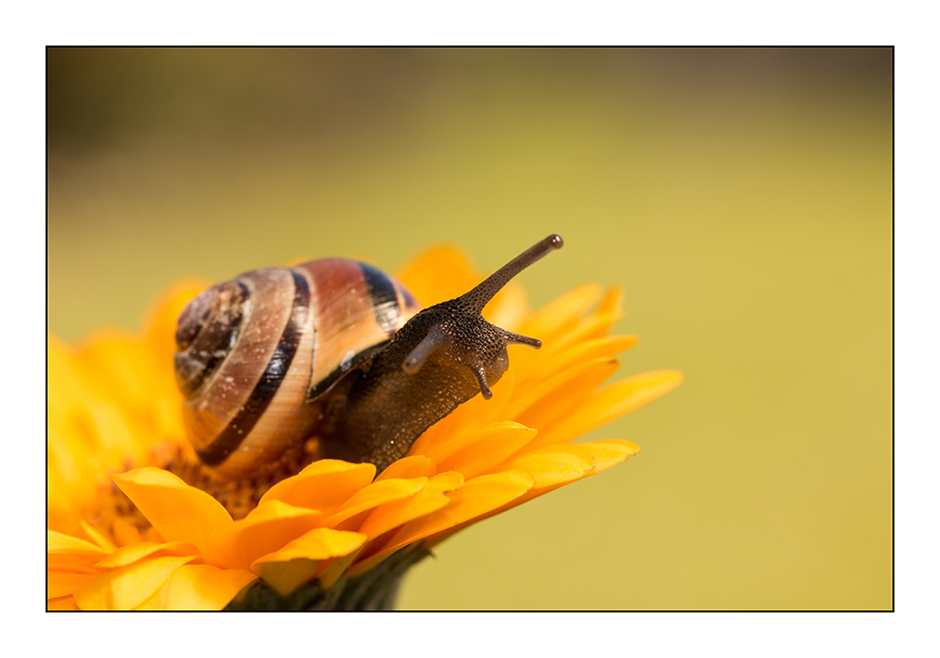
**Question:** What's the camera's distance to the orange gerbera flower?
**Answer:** 0.081 m.

